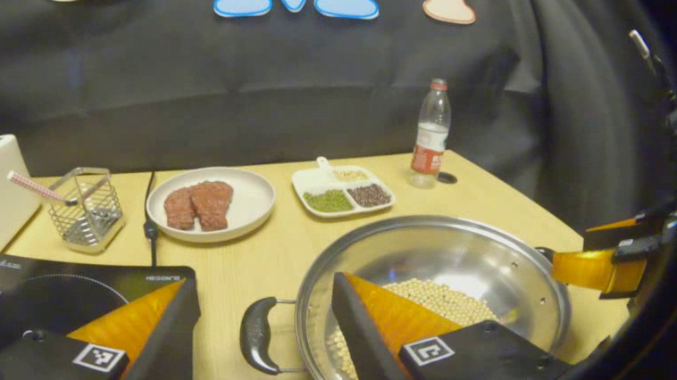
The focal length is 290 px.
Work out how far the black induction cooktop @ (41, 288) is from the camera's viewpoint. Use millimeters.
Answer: 158 millimeters
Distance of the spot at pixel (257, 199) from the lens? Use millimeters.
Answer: 482 millimeters
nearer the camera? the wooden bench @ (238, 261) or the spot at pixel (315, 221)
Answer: The wooden bench @ (238, 261)
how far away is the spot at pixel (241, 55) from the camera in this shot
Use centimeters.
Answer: 48.7 centimeters
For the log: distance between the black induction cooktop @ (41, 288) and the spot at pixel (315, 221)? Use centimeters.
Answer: 39.6 centimeters
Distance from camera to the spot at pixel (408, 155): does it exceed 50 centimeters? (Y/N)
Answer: Y
